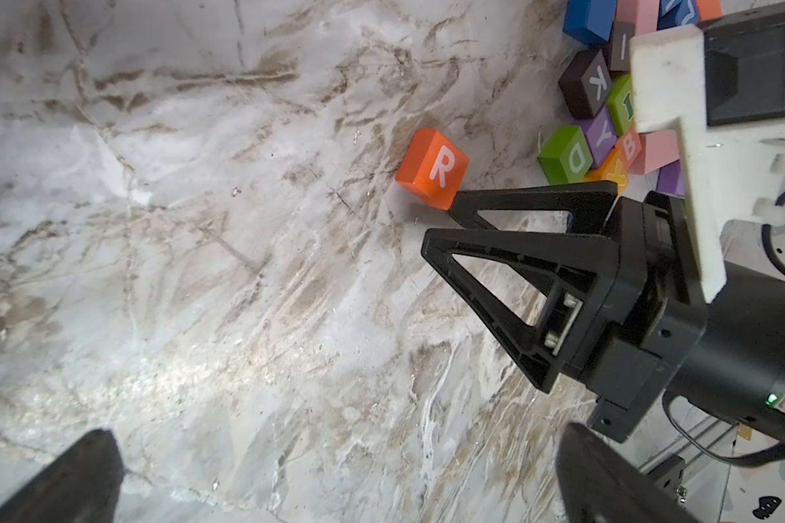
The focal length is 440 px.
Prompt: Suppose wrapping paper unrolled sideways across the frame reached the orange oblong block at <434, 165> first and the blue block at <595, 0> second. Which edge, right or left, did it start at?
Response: Left.

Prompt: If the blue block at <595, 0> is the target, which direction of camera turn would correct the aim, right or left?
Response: Right.

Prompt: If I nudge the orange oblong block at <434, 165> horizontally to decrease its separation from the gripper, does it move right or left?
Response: Left.

